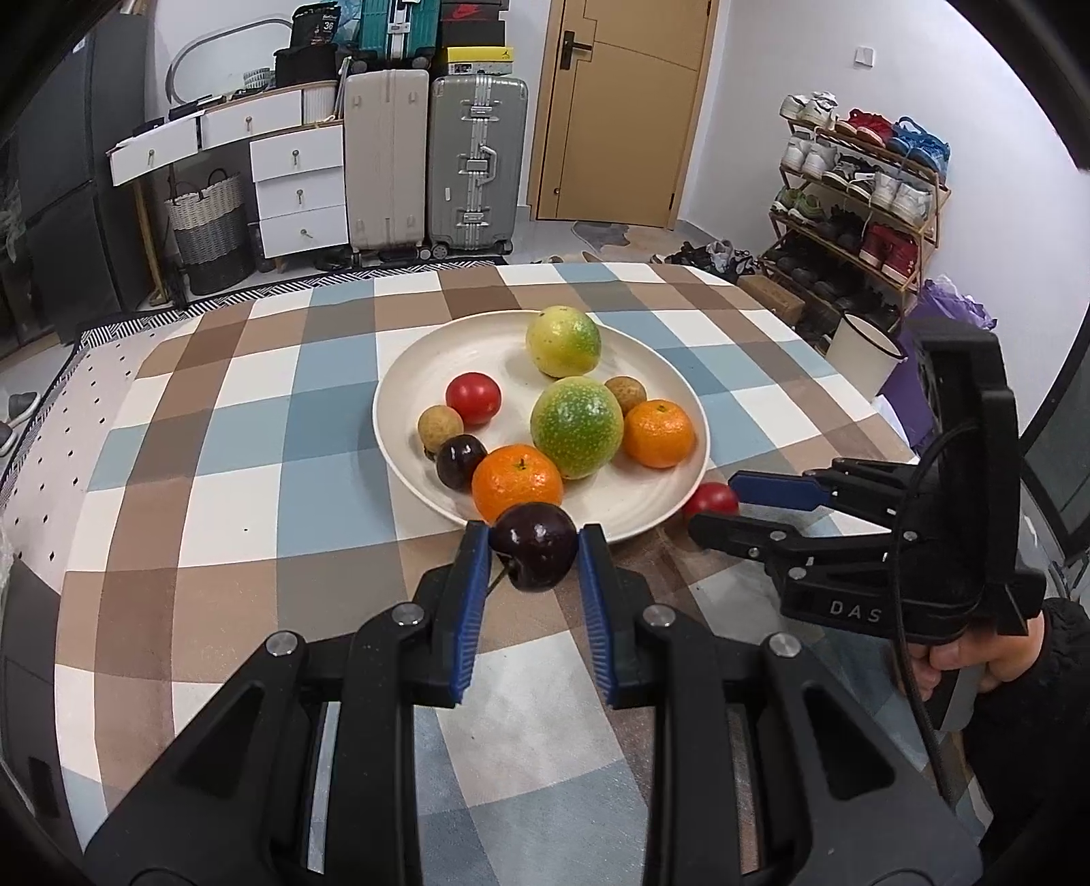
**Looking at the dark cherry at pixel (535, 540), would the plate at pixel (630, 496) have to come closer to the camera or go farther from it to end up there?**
closer

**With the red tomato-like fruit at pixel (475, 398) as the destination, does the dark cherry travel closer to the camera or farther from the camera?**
farther

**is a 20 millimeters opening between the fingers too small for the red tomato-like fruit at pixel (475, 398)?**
Yes.

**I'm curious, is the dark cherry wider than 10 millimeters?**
Yes.

